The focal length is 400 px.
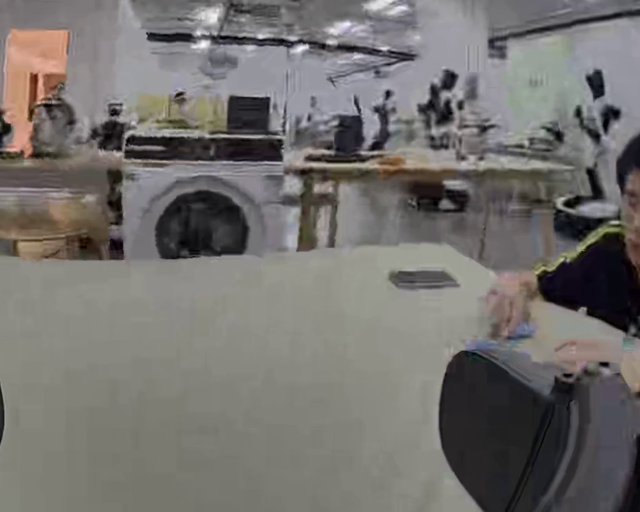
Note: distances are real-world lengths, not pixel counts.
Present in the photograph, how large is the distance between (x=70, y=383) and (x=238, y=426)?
222 mm

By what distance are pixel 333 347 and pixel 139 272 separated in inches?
18.37

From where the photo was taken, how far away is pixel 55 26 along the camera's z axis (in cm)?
435.0

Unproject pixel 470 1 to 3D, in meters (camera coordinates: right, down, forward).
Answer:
(2.919, -4.164, 5.744)

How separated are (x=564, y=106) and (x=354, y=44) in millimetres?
4972

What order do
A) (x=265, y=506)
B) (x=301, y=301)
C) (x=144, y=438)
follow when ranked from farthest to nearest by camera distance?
(x=301, y=301), (x=144, y=438), (x=265, y=506)

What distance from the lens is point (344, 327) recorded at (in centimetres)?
67.6

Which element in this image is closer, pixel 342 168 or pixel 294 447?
pixel 294 447

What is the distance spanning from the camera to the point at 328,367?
56.6 centimetres

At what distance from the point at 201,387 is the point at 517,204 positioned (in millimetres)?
4771

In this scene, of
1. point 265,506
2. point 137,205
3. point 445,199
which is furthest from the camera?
point 445,199

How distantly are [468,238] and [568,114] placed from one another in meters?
2.117

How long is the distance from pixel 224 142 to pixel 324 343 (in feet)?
3.069

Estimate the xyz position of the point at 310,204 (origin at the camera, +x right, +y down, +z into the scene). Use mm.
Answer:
(-38, -204, 1585)

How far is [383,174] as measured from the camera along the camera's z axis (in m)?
1.565

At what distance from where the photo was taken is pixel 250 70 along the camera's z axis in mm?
7267

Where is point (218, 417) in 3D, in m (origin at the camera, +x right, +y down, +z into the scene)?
(-0.108, 0.195, 0.440)

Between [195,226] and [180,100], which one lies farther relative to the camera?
[180,100]

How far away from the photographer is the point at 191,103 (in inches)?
275.26

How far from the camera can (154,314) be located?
645mm

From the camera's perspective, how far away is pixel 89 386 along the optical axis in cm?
43.7

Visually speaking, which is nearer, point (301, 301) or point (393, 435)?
point (393, 435)

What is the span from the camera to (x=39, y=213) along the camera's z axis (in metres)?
1.549
